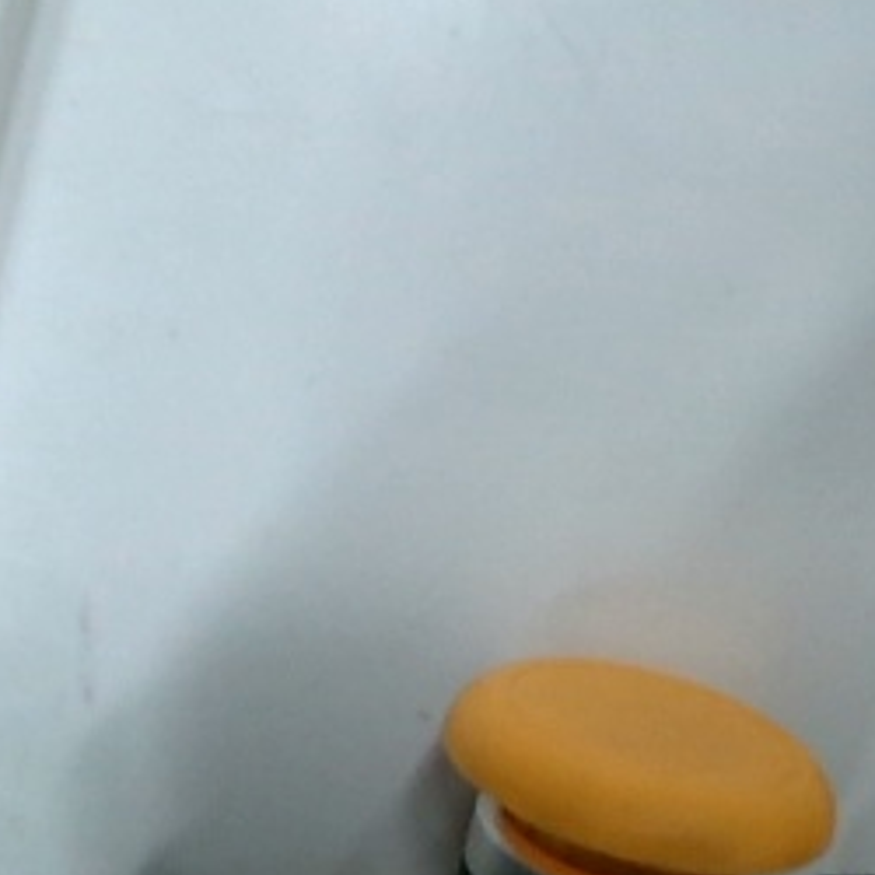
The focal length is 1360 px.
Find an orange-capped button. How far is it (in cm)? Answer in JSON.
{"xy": [621, 761], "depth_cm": 13.6}
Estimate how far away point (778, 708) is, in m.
0.159
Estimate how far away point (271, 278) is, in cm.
15.1
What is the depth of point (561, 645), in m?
0.157
